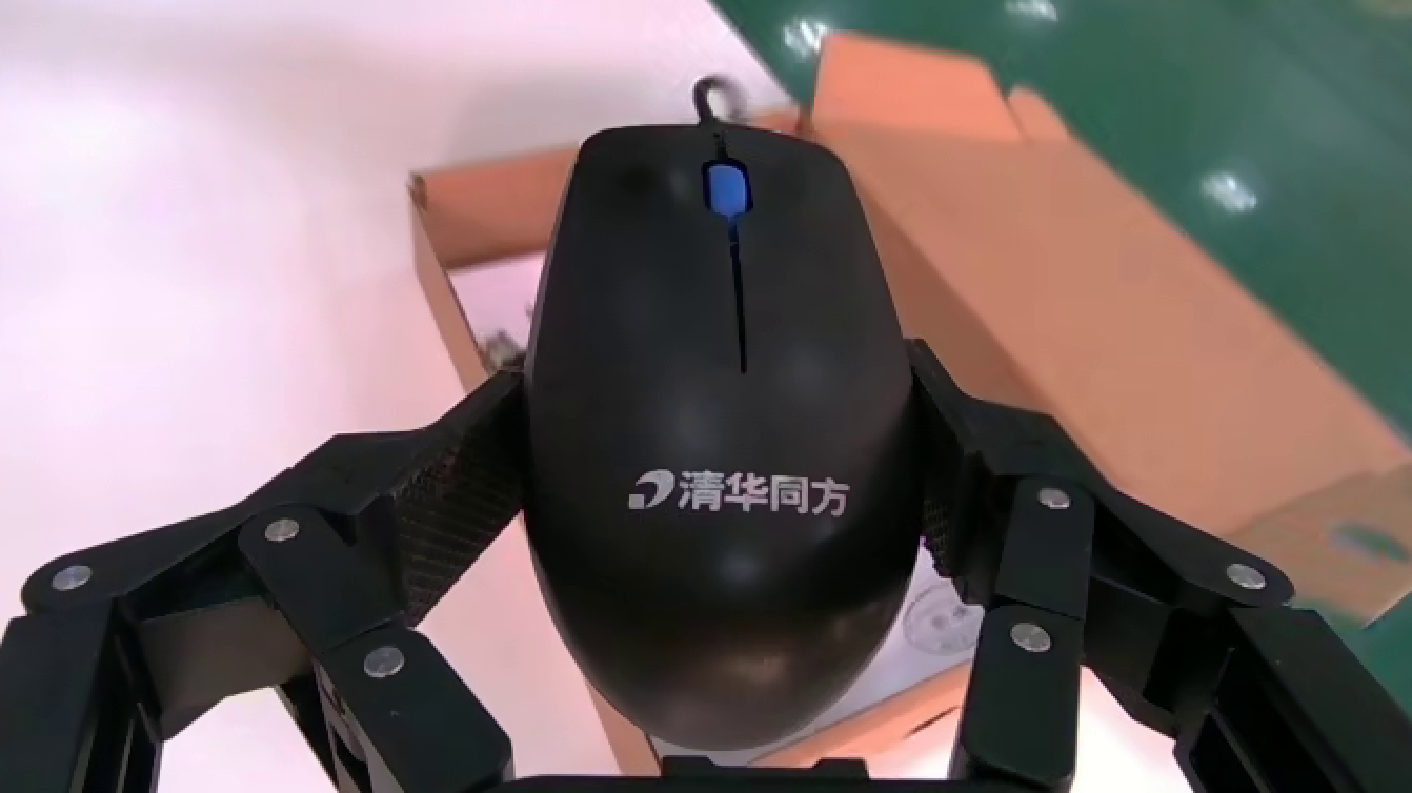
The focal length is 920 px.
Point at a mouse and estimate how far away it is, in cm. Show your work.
Pixel: (720, 415)
Endpoints: (527, 436), (916, 436)
Span in pixels = 916 - 527 = 389 px
True span: about 5.7 cm
Distance = focal length * true span / span in pixels = 920 * 5.7 / 389 = 13.5 cm
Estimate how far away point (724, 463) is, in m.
0.12
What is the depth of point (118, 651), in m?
0.09
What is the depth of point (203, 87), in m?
0.45
